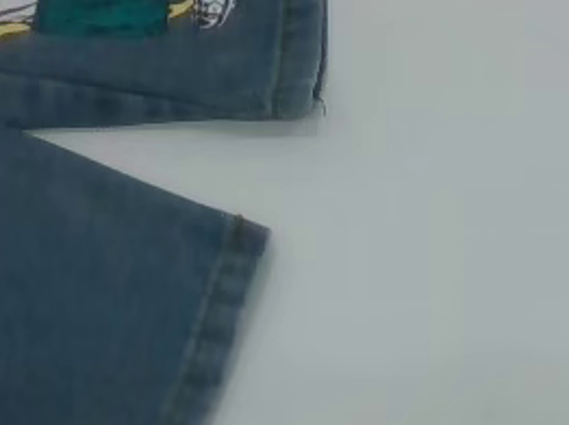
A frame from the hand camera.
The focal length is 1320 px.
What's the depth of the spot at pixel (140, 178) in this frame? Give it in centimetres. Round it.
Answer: ~54cm
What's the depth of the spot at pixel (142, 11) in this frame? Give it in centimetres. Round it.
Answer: ~60cm
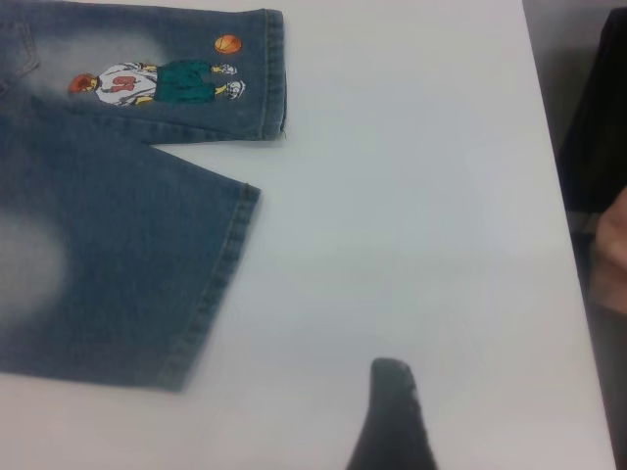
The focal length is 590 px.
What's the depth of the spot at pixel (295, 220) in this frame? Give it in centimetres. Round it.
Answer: ~50cm
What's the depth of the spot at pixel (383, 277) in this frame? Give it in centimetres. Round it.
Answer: ~47cm
